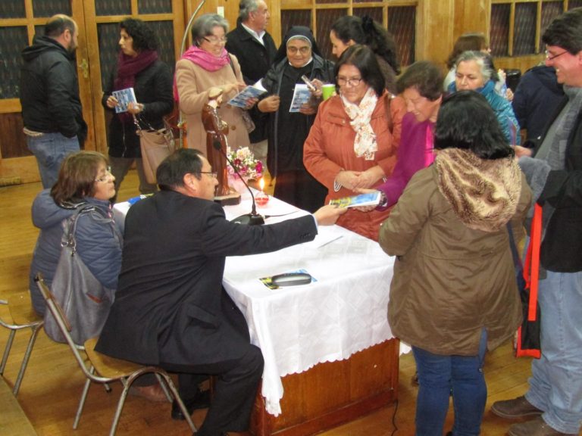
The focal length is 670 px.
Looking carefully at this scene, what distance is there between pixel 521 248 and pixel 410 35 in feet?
12.6

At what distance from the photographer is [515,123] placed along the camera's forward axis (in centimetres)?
315

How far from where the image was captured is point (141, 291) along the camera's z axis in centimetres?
235

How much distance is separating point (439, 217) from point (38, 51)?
124 inches

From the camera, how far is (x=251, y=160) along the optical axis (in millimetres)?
3346

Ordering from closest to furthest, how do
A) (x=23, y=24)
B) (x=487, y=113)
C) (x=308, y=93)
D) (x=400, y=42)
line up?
(x=487, y=113) → (x=308, y=93) → (x=23, y=24) → (x=400, y=42)

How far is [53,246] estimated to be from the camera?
9.37 ft

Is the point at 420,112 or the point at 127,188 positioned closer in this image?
the point at 420,112

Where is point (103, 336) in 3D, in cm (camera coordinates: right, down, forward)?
(-68, 43, 244)

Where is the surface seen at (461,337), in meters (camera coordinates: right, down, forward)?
(0.54, 0.38, 2.14)

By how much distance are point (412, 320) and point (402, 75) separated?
1.08 m

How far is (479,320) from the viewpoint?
2.16 metres

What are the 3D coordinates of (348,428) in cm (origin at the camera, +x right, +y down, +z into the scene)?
(23, 85, 270)

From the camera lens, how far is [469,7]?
7328mm

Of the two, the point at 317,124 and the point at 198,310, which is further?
the point at 317,124

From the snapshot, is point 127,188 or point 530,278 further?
point 127,188

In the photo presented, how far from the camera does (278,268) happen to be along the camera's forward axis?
2594 mm

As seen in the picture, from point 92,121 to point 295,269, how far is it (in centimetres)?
439

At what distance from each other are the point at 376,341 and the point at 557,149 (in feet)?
3.17

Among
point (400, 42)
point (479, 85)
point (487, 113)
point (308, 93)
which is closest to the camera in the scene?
point (487, 113)

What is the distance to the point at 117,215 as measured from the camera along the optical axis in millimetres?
3398

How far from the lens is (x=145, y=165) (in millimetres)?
4543

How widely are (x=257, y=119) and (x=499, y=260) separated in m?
2.55
